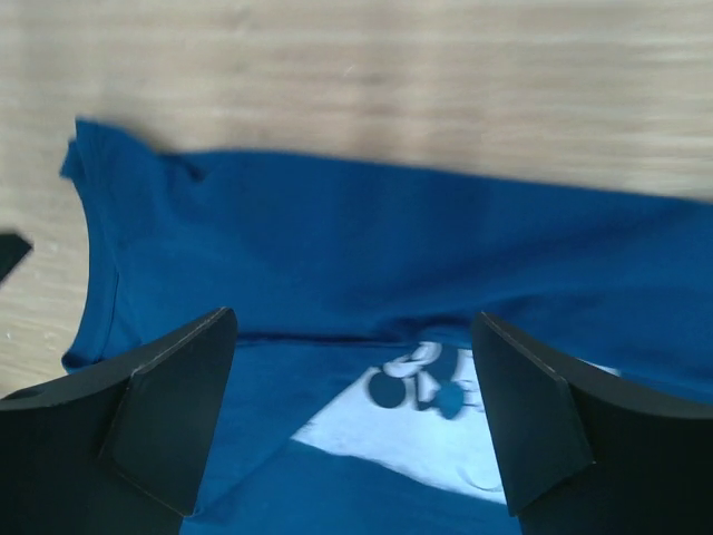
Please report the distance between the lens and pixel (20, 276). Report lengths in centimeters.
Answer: 34.5 centimeters.
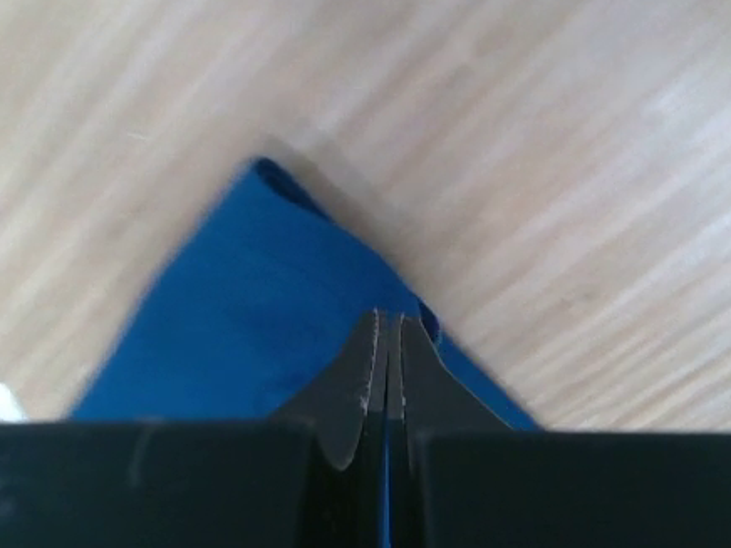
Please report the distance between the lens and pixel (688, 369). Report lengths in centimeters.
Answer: 18.1 centimeters.
